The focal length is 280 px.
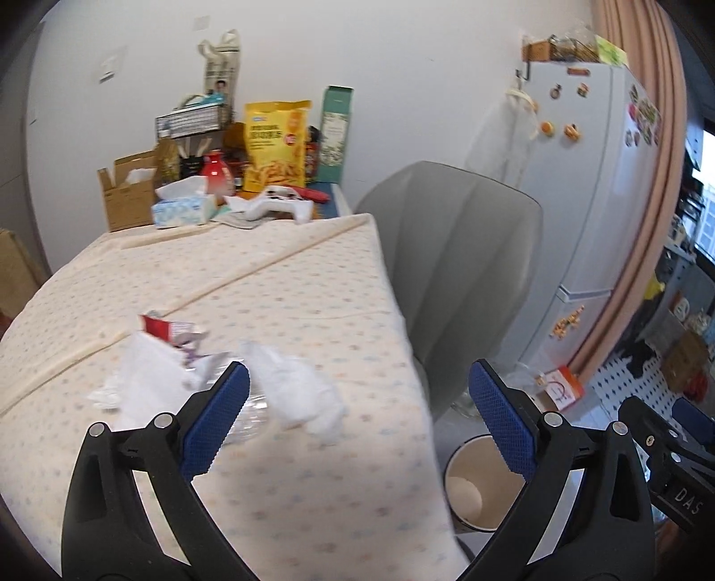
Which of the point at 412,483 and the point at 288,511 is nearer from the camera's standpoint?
the point at 288,511

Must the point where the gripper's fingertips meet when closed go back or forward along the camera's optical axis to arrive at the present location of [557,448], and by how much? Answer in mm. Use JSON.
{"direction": "back", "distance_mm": 82}

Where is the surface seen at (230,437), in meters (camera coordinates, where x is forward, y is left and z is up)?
(0.187, 0.106, -0.127)

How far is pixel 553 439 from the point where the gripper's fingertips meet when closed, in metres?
0.10

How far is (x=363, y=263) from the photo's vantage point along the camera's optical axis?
0.46 m

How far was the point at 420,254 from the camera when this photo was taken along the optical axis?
653mm

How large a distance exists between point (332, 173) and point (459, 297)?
633 millimetres

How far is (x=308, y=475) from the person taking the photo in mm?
173

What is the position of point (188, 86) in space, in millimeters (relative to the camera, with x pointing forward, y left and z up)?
(658, 614, 729)

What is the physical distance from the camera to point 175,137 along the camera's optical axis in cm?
67.8

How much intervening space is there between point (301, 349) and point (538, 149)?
43.60 inches

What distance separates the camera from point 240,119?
0.80 metres

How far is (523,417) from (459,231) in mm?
569

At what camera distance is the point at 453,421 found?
970mm

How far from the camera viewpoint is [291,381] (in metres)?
0.21

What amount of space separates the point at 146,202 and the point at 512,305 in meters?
0.80

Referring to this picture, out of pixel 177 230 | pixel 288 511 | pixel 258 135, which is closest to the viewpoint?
pixel 288 511

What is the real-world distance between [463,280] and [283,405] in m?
0.47

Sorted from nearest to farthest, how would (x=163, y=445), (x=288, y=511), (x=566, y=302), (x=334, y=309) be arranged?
(x=163, y=445) → (x=288, y=511) → (x=334, y=309) → (x=566, y=302)

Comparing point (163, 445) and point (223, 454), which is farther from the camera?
point (223, 454)

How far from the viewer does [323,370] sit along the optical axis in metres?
0.27

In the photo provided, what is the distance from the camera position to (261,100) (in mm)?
782

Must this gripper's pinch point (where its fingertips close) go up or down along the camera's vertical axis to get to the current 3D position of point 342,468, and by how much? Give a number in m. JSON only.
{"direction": "down", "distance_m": 0.108}

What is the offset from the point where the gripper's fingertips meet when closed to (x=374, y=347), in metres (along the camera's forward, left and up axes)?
(0.168, -0.020, -0.033)

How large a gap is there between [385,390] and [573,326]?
1.08 m

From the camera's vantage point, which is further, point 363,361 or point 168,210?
point 168,210

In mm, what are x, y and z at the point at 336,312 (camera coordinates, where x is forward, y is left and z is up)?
(343, 26, -33)
